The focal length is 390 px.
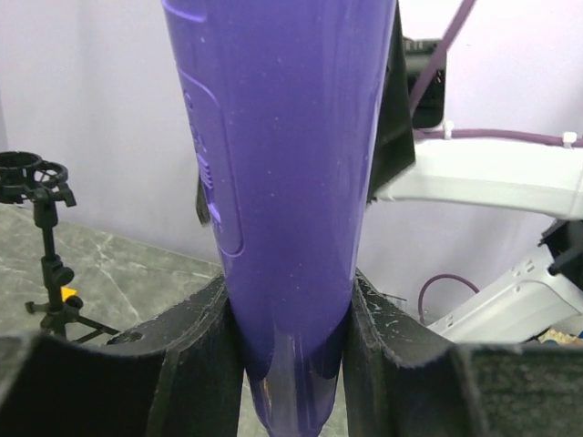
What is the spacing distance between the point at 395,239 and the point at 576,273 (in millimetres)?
403

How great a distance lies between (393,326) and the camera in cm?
8.3

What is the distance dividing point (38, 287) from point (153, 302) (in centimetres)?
17.0

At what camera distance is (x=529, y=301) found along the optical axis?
350mm

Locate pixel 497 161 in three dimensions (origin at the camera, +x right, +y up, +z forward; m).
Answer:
(0.169, 0.046, 0.311)

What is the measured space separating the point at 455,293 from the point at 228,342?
746 mm

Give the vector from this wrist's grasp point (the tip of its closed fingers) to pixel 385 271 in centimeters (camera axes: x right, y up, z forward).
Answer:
(18.1, -8.5, 60.5)

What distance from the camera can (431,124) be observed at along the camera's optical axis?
0.316 meters

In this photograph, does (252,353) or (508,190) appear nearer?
(252,353)

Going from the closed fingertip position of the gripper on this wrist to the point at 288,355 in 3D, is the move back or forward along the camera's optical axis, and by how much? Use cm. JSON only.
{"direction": "back", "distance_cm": 5.0}

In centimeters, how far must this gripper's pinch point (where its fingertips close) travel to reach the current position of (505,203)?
24.8

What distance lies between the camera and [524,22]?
53.5 centimetres

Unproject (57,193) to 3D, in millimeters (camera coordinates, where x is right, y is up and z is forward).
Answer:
(-239, 26, 415)

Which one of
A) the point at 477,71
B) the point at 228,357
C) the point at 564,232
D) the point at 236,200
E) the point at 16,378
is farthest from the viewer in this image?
the point at 477,71

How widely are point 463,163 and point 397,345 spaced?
0.285 meters

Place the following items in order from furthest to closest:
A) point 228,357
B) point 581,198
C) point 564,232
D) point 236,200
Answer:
point 564,232 → point 581,198 → point 228,357 → point 236,200

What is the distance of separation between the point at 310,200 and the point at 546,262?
0.358 metres

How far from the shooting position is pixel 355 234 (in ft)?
0.278

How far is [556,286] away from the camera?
0.331m

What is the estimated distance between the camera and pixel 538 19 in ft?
1.742

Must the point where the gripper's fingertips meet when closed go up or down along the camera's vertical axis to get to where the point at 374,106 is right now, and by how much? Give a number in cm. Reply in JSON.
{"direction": "up", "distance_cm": 3.8}

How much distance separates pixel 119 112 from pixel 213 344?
0.688 metres

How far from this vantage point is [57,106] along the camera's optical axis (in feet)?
2.277

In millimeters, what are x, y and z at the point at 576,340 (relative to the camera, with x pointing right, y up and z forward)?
(557, -238, 729)

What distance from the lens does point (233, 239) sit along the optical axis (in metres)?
0.080

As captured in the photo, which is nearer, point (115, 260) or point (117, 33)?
point (117, 33)

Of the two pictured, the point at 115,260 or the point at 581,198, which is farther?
the point at 115,260
